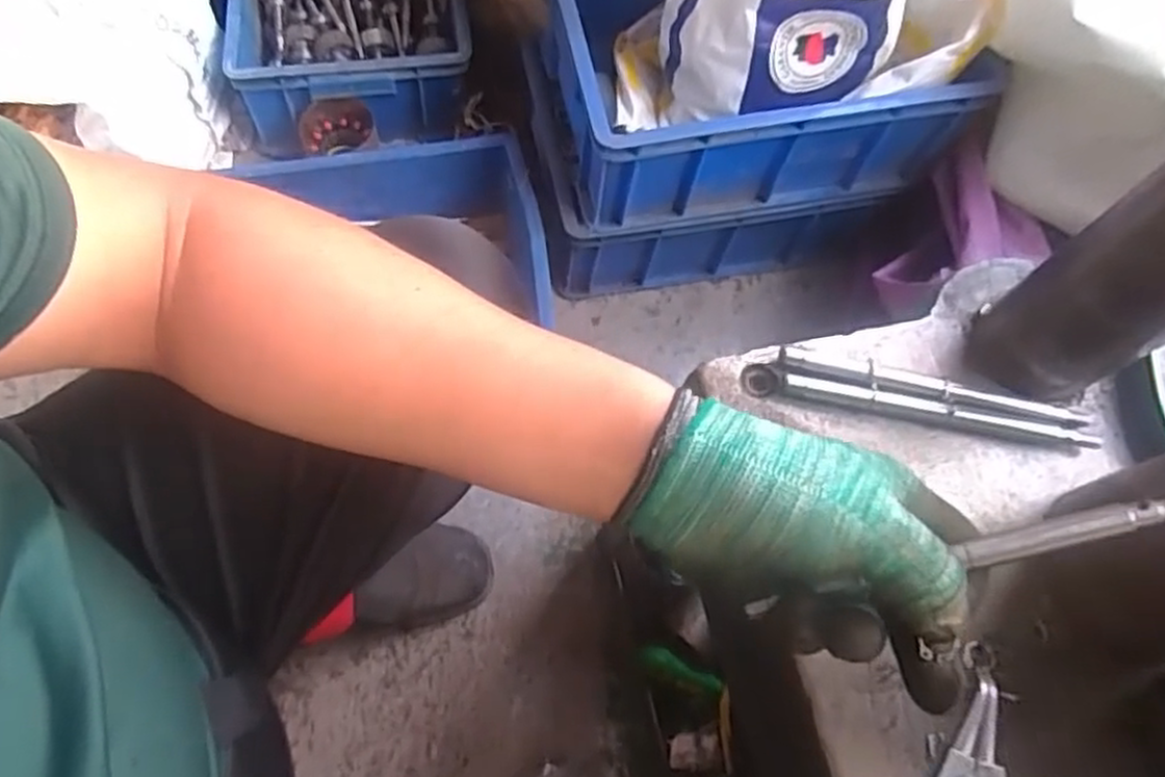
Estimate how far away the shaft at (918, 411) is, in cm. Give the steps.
Endpoints: (779, 385), (1098, 447)
Physical size ≈ 17.6 cm
Size in pixels = √((1098 - 779)² + (447 - 385)²) = 325 px
Focal length ≈ 760 px
Distance = focal length × physical size / size in pixels = 760 × 17.6 / 325 = 41.2 cm
